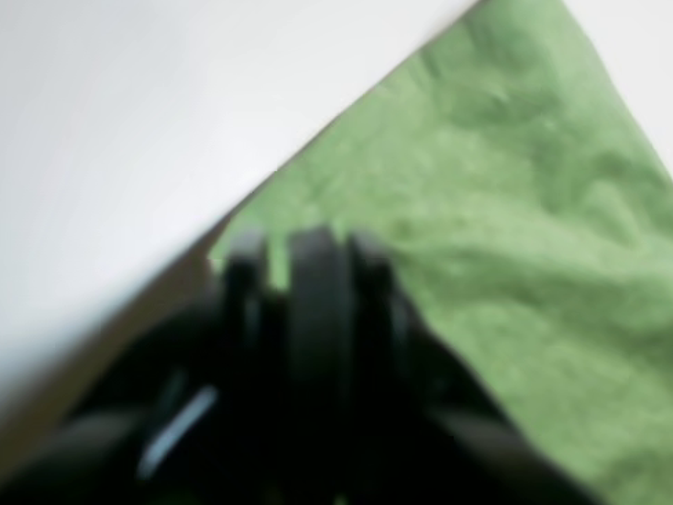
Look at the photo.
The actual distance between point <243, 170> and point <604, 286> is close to 157 millimetres.
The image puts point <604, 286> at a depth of 309 millimetres.
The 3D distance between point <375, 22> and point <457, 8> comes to 52 millimetres.
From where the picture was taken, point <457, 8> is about 342 millimetres away.
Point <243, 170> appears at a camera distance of 248 millimetres.
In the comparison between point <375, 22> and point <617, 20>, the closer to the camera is point <375, 22>.
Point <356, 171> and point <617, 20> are 226 millimetres apart.
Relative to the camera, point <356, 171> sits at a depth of 269 millimetres.
